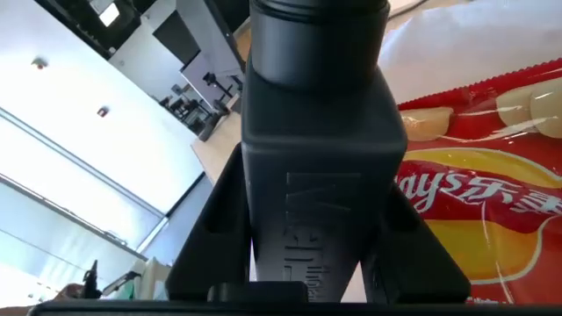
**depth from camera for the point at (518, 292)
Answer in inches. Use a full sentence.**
From where the picture was taken, the point at (518, 292) is about 5.7 in away.

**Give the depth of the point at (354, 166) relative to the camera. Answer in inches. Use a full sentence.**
Measured from the camera, the point at (354, 166) is 2.4 in away.

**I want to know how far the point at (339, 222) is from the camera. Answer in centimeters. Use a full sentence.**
Along the camera's viewing axis, the point at (339, 222) is 7.6 cm out.

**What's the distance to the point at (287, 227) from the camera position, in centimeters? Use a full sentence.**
The point at (287, 227) is at a depth of 7.8 cm.

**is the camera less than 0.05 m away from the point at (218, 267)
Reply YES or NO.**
NO

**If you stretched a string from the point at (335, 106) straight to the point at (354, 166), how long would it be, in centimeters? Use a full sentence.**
The estimated distance from the point at (354, 166) to the point at (335, 106) is 1.4 cm.

